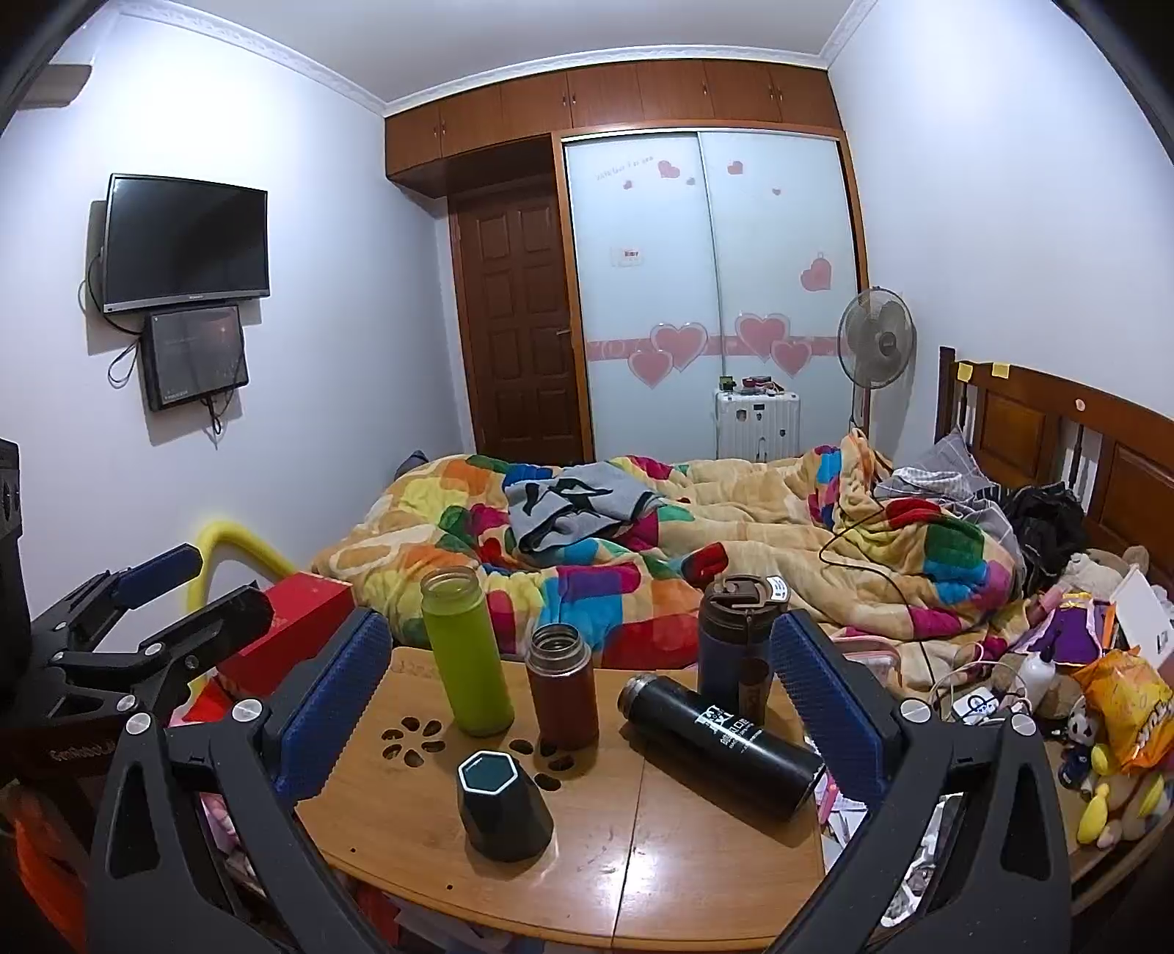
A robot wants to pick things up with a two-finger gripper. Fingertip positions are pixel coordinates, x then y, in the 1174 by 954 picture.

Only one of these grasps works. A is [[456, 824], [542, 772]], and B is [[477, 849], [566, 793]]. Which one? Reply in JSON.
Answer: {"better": "A", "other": "slips"}

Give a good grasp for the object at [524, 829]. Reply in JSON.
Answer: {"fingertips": [[448, 816], [550, 787]]}

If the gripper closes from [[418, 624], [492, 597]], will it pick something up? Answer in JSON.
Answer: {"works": true}

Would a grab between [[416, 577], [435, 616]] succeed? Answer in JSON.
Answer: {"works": false, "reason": "finger_hits_object"}

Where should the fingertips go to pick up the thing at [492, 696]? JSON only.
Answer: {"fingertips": [[412, 617], [497, 600]]}

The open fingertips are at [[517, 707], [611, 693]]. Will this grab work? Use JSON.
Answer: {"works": false, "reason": "misses"}

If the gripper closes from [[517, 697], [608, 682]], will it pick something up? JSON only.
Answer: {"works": false, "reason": "slips"}

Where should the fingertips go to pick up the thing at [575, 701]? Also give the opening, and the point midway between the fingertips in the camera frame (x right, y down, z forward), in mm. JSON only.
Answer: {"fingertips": [[516, 671], [602, 660]], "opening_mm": 79, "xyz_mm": [-16, 160, 385]}

